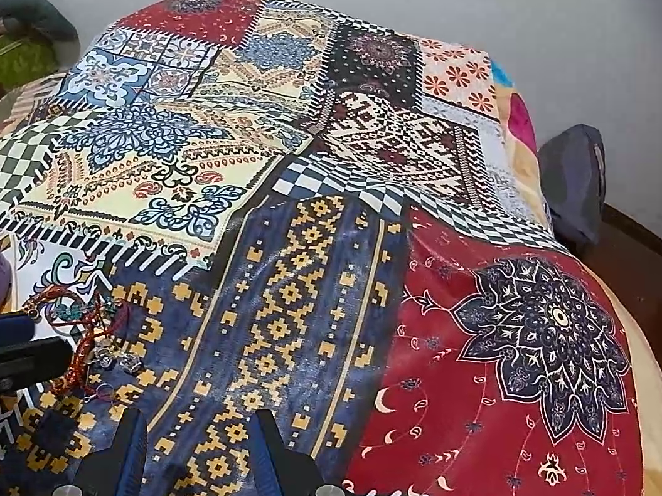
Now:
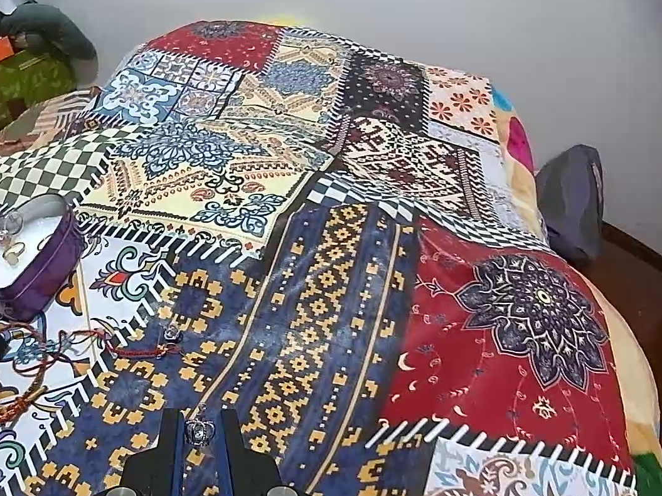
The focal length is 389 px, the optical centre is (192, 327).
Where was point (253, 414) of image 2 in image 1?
[190, 466]
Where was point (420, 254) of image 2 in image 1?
[409, 260]
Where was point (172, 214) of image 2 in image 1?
[111, 215]
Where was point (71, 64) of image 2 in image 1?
[53, 47]
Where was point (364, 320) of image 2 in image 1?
[335, 345]
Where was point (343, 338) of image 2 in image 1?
[308, 368]
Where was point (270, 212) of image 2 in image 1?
[223, 209]
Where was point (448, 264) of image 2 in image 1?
[444, 272]
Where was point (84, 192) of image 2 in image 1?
[25, 189]
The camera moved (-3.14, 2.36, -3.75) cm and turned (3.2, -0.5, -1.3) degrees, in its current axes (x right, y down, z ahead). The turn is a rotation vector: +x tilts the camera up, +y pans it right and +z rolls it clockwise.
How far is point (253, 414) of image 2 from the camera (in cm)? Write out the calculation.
Same point in image 1: (190, 466)
Lens distortion: too large to triangulate
Depth by eye ≈ 19.0 cm
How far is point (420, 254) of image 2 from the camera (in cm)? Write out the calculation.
Same point in image 1: (409, 260)
Lens distortion: too large to triangulate
Depth by eye ≈ 21.1 cm
